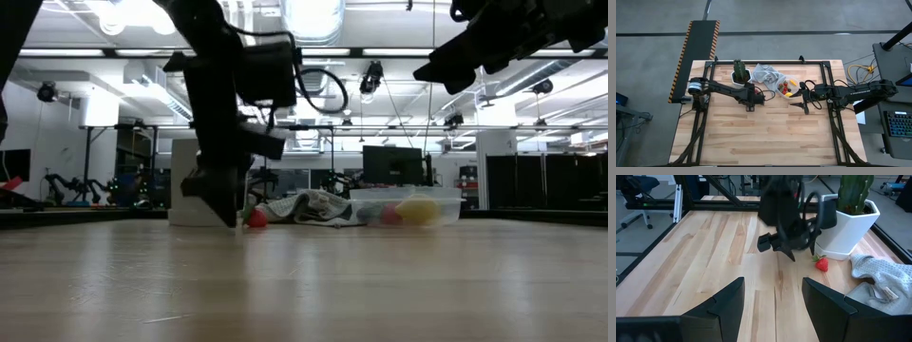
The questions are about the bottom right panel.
Query: the 3d offset from hand to the white pot at (846, 228) in hand frame
a) 17.5 cm left, then 0.1 cm up, then 24.2 cm forward b) 17.5 cm right, then 0.1 cm up, then 24.2 cm forward
Result: b
